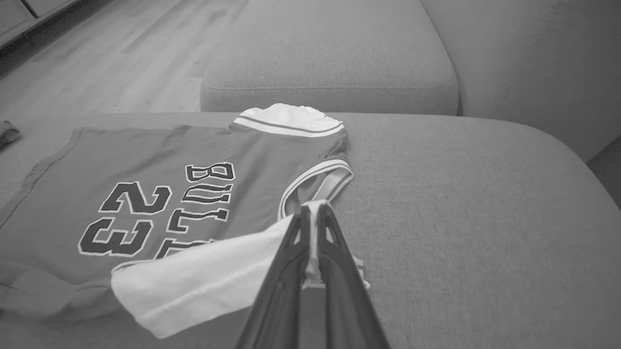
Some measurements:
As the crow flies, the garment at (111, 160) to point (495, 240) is 46 centimetres.
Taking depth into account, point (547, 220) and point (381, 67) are 37 centimetres apart.
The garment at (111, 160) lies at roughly 31 centimetres from the camera.
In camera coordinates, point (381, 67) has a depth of 46 centimetres.
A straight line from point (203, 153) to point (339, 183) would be 18 centimetres long.
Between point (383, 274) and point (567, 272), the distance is 17 centimetres.
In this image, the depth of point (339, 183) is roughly 26 centimetres.
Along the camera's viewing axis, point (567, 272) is 21 centimetres out.
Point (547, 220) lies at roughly 24 centimetres from the camera.
